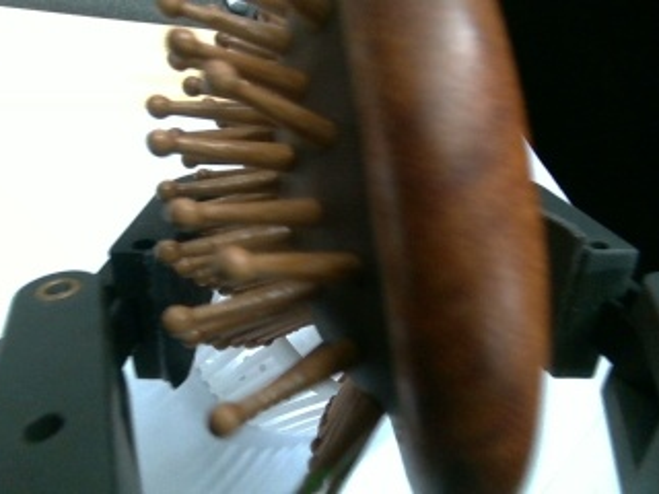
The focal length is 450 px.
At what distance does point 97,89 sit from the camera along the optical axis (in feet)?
0.834

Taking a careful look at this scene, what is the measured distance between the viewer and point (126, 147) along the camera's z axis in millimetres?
238

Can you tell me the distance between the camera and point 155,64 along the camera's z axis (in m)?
0.291

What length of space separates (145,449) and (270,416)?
5.2cm

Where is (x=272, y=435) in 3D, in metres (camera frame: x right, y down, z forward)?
(-0.026, 0.085, 0.202)

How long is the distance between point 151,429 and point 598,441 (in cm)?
30.3

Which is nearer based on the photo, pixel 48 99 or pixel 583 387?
pixel 48 99

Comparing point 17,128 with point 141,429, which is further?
point 17,128

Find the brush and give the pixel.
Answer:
(419,237)

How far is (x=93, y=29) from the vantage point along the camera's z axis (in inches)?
10.99

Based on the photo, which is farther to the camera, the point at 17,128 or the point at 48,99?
the point at 48,99

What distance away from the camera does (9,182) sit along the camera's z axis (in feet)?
0.643

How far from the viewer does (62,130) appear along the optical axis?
0.732 ft

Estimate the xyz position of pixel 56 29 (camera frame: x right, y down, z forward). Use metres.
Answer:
(-0.165, -0.131, 0.264)

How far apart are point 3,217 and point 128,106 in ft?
0.326

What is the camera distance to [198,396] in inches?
7.61

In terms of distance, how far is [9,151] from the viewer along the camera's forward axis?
20.3 cm

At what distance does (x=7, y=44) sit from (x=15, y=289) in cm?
15.3
